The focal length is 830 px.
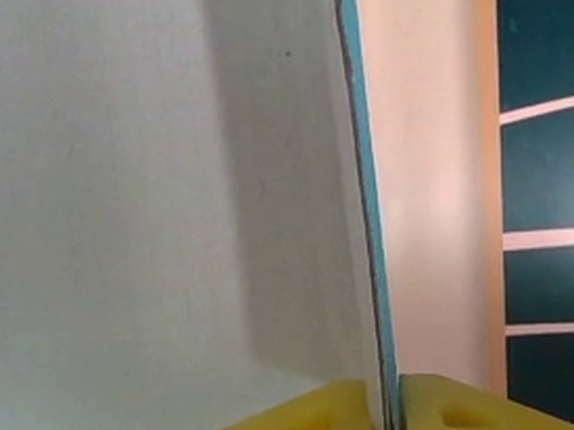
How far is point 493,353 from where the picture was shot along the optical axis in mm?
490

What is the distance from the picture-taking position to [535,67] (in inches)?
16.63

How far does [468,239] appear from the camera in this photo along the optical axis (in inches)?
18.52

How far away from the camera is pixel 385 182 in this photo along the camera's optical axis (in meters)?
0.477

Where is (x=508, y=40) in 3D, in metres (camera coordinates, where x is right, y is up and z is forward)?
(0.118, 0.092, 0.423)

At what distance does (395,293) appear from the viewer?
19.70 inches

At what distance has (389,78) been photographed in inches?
17.88

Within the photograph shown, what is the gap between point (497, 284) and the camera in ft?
1.554

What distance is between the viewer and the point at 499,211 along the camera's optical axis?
458 millimetres

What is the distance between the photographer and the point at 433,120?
0.453 metres
